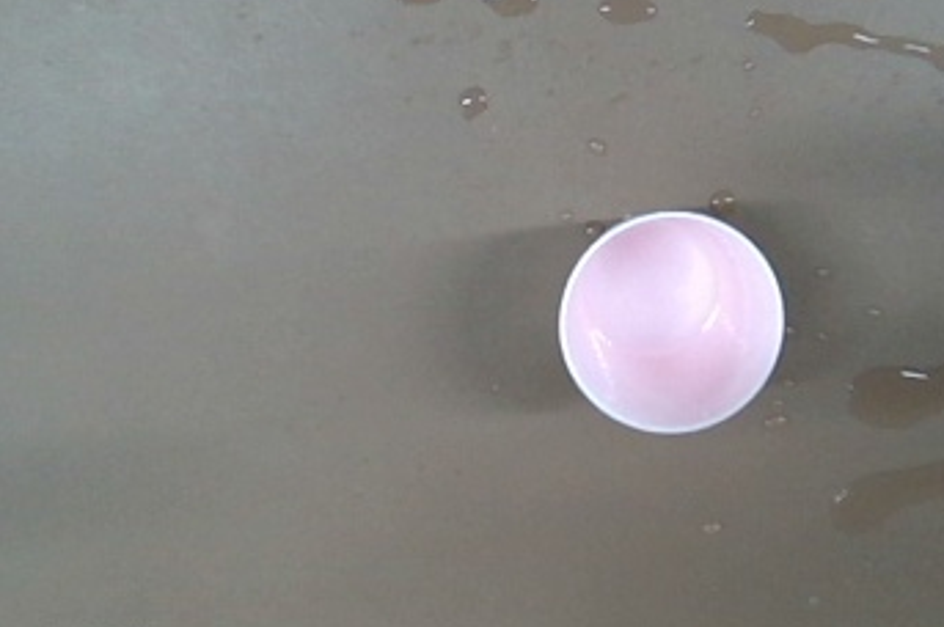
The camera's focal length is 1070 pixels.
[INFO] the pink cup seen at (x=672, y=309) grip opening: 8.1 cm
